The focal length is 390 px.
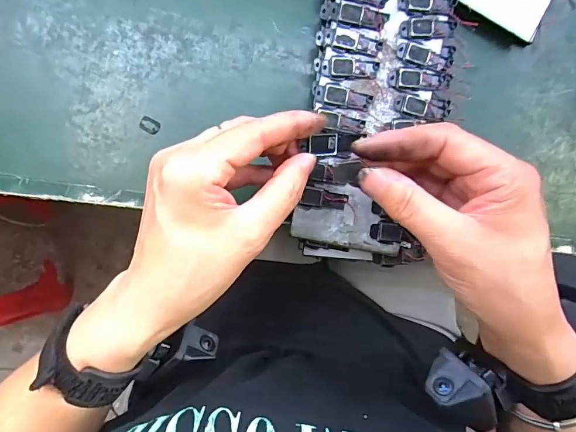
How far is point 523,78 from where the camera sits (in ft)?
1.041

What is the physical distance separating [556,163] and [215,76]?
27.9cm

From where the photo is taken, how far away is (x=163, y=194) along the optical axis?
7.30 inches

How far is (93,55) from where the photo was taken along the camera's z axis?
29.0cm

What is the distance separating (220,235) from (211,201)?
0.74 inches

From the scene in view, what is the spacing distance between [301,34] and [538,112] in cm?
20.1

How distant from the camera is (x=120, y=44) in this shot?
0.291 metres

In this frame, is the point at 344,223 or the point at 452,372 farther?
the point at 344,223

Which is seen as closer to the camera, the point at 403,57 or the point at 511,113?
the point at 403,57

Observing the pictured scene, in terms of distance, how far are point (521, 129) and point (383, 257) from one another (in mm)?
162

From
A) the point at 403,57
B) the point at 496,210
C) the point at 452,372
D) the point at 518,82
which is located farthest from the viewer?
the point at 518,82

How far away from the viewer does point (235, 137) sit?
193mm

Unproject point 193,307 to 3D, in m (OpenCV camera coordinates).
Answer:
(-0.049, 0.047, 0.205)

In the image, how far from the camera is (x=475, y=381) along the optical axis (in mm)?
222

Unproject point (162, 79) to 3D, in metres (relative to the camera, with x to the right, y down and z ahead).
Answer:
(-0.094, -0.102, 0.295)

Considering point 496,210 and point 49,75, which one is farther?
point 49,75

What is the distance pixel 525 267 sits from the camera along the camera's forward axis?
189 millimetres

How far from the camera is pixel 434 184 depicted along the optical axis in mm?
247

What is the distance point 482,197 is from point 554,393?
11.7 centimetres

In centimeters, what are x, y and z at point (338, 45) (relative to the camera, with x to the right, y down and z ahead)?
(3.5, -11.8, 27.3)

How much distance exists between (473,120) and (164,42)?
10.14 inches

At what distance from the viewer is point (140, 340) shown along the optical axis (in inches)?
8.16

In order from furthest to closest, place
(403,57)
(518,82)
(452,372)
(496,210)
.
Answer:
1. (518,82)
2. (403,57)
3. (452,372)
4. (496,210)
